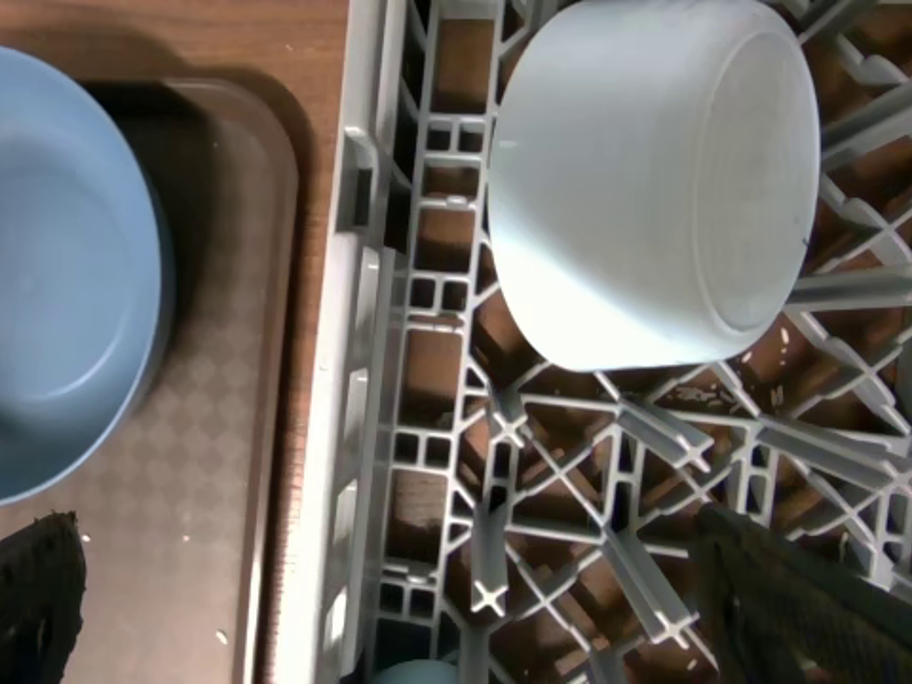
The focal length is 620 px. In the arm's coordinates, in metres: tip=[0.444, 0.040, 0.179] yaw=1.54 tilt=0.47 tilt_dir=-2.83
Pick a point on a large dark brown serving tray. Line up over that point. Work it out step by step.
Large dark brown serving tray: at (166, 493)
Spot straight below the gripper: (444, 427)
Error right in the image ≈ -0.137 m
Error up in the image ≈ -0.039 m
Image right, in the arm's axes = (cos(yaw), sin(yaw)) = (cos(1.54), sin(1.54)) = (0.031, 1.000)
Image up, in the arm's axes = (-sin(yaw), cos(yaw)) = (-1.000, 0.031)
Move = error right × image right + error up × image up = -0.137 × (0.031, 1.000) + (-0.039) × (-1.000, 0.031) = (0.035, -0.138) m
Target = tip + move = (0.444, 0.040) + (0.035, -0.138) = (0.479, -0.098) m
Distance to move = √(0.035² + (-0.138)²) = 0.142 m
Lined up to begin with (within 0.02 m)? 0.142 ≥ 0.02, so no
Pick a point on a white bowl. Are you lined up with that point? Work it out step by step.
White bowl: at (656, 145)
Spot straight below the gripper: (444, 427)
Error right in the image ≈ 0.057 m
Error up in the image ≈ 0.083 m
Image right, in the arm's axes = (cos(yaw), sin(yaw)) = (cos(1.54), sin(1.54)) = (0.031, 1.000)
Image up, in the arm's axes = (-sin(yaw), cos(yaw)) = (-1.000, 0.031)
Move = error right × image right + error up × image up = 0.057 × (0.031, 1.000) + 0.083 × (-1.000, 0.031) = (-0.081, 0.060) m
Target = tip + move = (0.444, 0.040) + (-0.081, 0.060) = (0.363, 0.100) m
Distance to move = √((-0.081)² + 0.060²) = 0.101 m
Lined up (within 0.02 m)? 0.101 ≥ 0.02, so no
